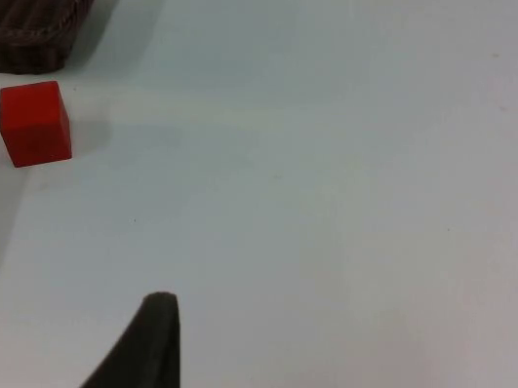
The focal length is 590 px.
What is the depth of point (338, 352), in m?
0.391
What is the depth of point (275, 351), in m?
0.393
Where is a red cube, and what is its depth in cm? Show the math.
Pixel: (35, 122)
Edges: (28, 85), (40, 164)
Span in pixels = sqrt((40 - 28)^2 + (164 - 85)^2) = 80 px
Real span: about 6.6 cm
Depth = focal length * real span / span in pixels = 590 * 6.6 / 80 = 48.7 cm
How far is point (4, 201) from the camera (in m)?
0.483
